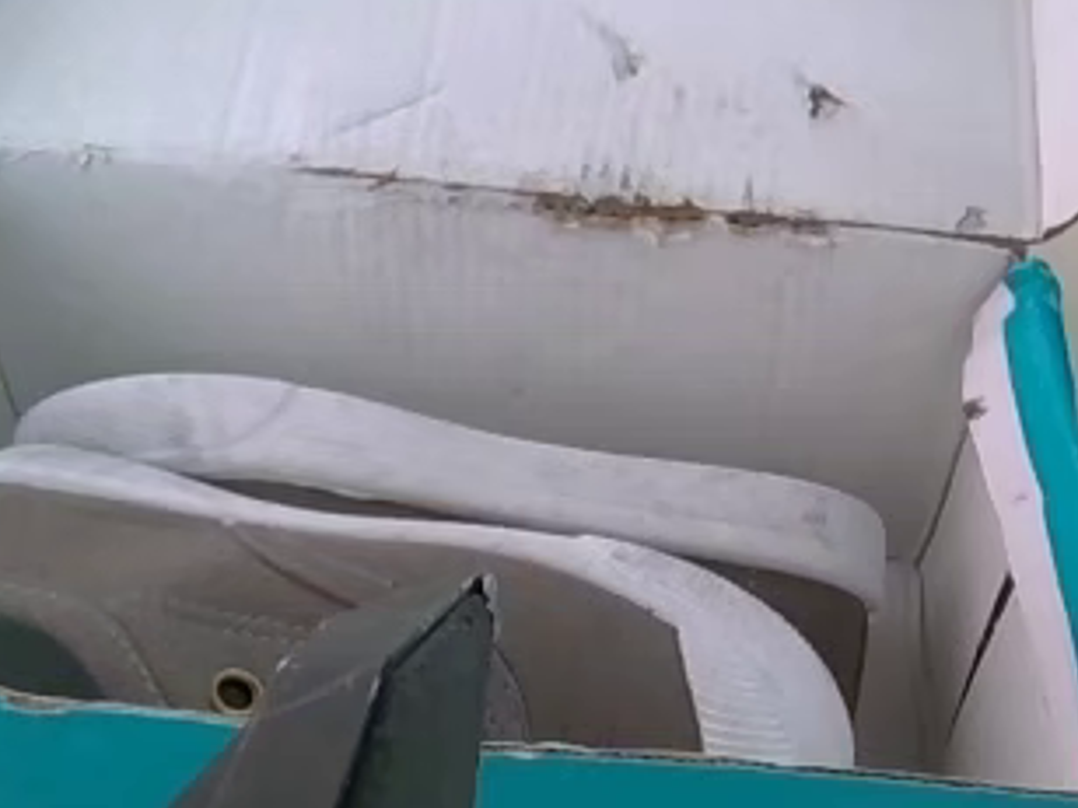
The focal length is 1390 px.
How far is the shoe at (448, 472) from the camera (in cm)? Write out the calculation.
Actual size ≈ 13.8 cm
Endpoints: (138, 376), (879, 607)
Size in the image = √((879 - 138)² + (607 - 376)²) = 776 px
Distance = focal length · actual size / size in the image = 1390 · 13.8 / 776 = 24.7 cm
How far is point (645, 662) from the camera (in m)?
0.22
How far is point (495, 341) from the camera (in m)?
0.28
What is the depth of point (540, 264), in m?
0.27
